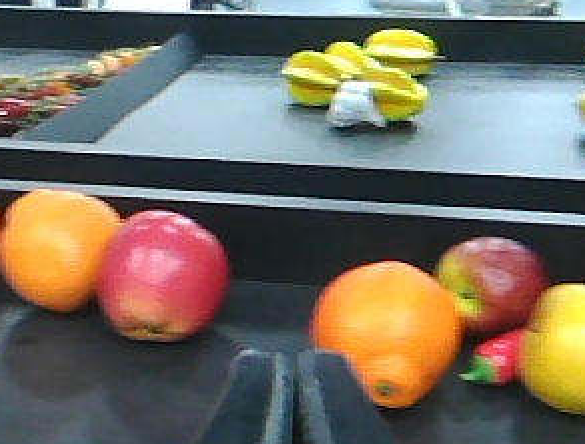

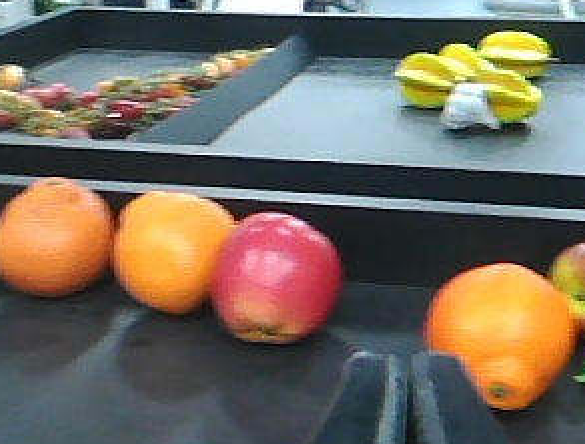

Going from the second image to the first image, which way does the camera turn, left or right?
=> right
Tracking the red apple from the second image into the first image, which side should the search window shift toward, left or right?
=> left
